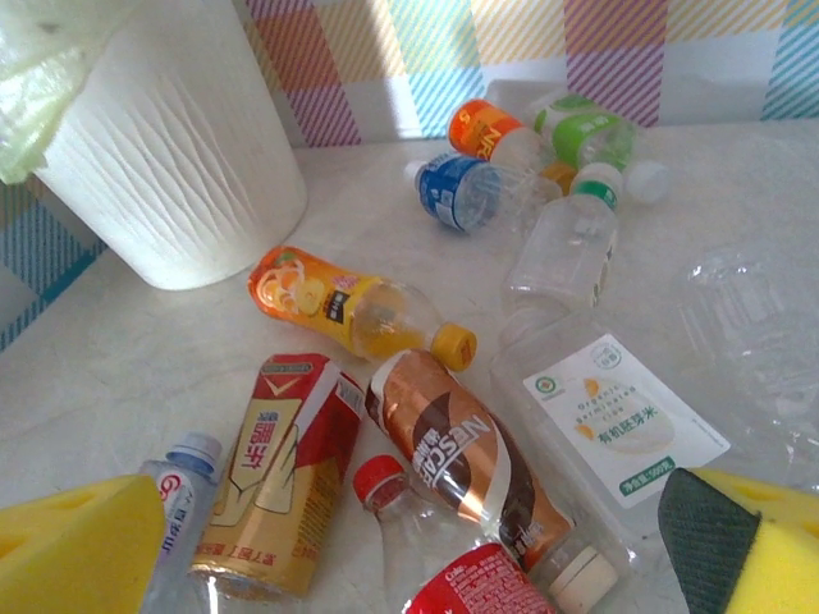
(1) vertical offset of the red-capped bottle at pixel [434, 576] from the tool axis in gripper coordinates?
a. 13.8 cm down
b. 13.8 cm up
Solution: a.
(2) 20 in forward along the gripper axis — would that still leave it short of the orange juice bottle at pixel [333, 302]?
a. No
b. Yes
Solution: a.
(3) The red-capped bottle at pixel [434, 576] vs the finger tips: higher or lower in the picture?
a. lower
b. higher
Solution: a.
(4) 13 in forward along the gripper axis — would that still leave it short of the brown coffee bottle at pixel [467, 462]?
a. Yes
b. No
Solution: b.
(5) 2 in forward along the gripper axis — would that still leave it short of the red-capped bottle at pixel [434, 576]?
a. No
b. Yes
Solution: b.
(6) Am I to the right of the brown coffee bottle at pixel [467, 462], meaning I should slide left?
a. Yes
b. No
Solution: b.
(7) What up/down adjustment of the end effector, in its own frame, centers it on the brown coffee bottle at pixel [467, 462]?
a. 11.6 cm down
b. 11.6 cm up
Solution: a.
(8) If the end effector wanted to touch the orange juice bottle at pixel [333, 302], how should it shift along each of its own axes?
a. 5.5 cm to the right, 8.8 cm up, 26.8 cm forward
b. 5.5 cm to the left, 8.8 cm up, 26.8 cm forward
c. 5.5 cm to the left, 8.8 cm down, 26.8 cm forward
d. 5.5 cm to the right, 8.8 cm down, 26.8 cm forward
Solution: c.
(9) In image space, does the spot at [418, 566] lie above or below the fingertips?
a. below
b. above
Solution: a.
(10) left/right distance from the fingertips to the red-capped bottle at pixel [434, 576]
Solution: 1.2 cm to the right
